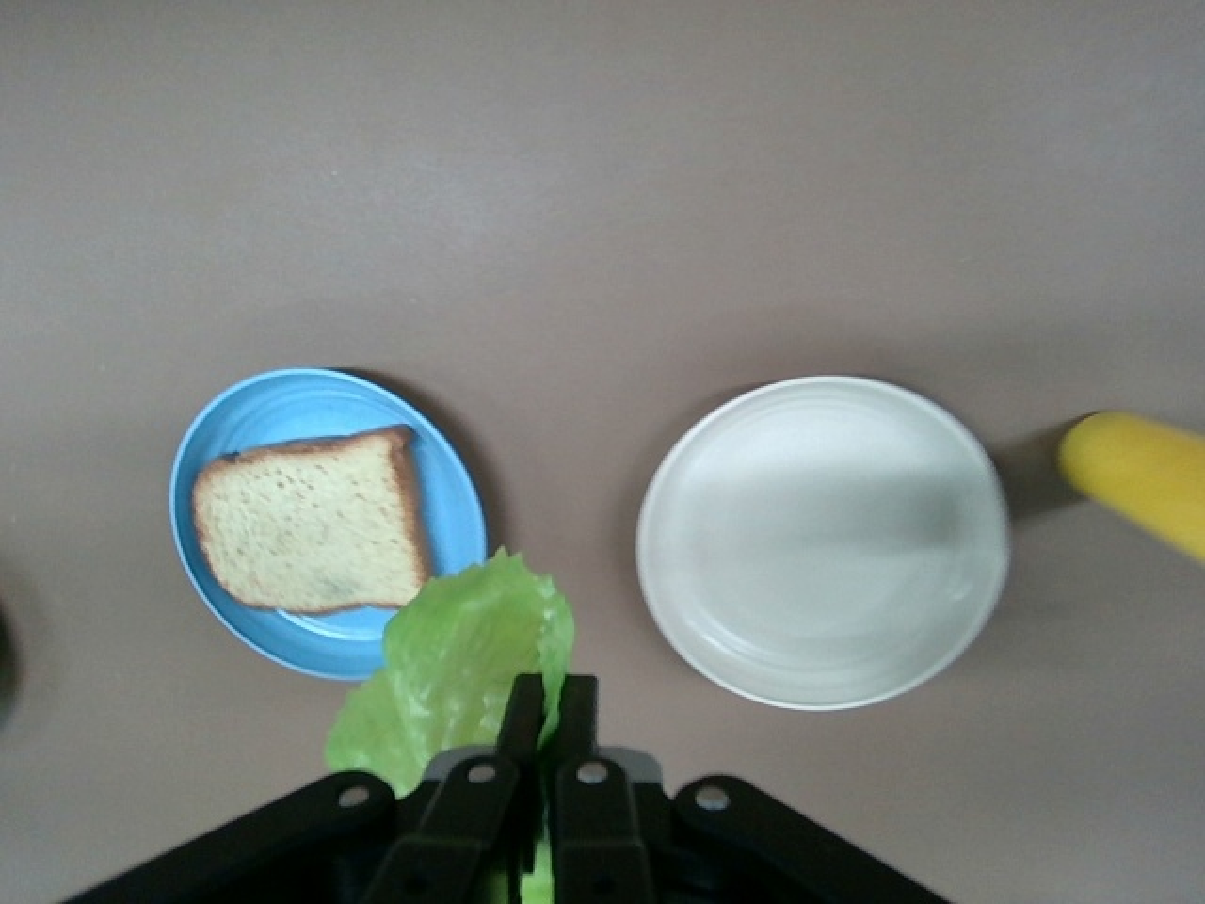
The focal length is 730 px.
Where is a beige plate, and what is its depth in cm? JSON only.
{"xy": [821, 541], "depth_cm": 42.2}
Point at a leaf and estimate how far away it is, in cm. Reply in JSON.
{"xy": [454, 669], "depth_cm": 15.0}
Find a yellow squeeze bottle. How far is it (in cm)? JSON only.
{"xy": [1141, 481], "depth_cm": 32.8}
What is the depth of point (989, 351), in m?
0.390
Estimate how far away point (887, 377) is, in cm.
39.9
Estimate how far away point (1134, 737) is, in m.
0.438
